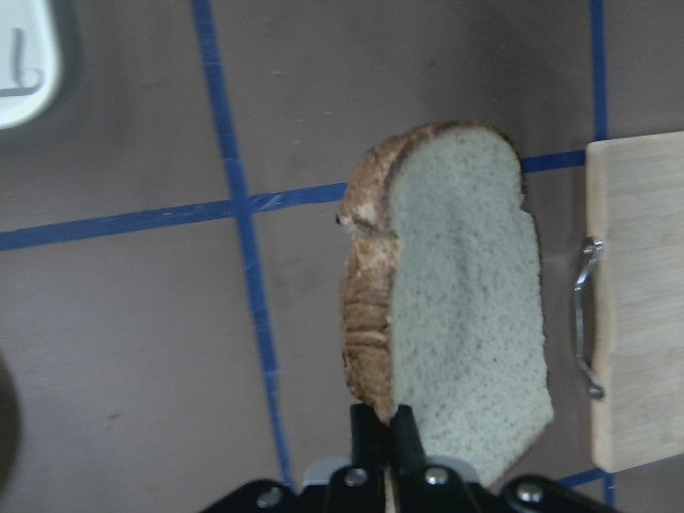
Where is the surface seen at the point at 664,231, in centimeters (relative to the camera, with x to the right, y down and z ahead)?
(21.3, -1.7, 33.0)

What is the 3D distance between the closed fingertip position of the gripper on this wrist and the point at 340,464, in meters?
0.042

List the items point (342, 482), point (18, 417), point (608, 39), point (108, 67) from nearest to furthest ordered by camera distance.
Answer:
point (342, 482) < point (108, 67) < point (18, 417) < point (608, 39)

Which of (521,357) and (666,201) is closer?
(521,357)

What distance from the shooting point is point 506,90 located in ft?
1.000

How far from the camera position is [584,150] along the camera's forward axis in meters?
0.324

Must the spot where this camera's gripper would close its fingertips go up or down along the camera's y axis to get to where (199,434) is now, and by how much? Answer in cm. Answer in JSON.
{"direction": "down", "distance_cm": 5.0}

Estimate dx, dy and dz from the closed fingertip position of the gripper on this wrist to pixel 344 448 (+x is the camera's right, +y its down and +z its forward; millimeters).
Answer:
(-11, 68, 165)

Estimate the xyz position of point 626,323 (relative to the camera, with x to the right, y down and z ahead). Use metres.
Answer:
(0.191, 0.045, 0.336)

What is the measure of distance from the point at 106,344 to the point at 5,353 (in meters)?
0.051

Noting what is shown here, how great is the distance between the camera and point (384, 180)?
0.143m

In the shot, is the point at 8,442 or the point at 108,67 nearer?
the point at 108,67

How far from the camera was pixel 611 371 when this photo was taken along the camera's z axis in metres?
0.342

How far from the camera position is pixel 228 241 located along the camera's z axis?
0.932 feet

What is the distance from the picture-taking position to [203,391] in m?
0.297

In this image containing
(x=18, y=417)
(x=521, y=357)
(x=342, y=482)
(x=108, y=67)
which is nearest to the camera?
(x=342, y=482)

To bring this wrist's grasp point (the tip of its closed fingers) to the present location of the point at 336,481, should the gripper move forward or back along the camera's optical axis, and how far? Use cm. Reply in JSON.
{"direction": "back", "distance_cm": 4.8}

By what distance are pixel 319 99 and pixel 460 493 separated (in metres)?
0.227

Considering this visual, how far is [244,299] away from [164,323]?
47 millimetres

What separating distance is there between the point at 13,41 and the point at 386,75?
0.192 meters

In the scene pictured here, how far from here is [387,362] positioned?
0.147 m

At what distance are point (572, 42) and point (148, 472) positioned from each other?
1.216 ft

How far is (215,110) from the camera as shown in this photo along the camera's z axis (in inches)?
10.63

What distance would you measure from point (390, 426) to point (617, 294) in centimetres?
25.0

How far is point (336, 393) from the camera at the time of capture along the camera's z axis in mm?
316

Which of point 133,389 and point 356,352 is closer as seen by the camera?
point 356,352

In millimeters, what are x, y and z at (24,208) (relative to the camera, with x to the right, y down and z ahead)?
(-167, -25, 258)
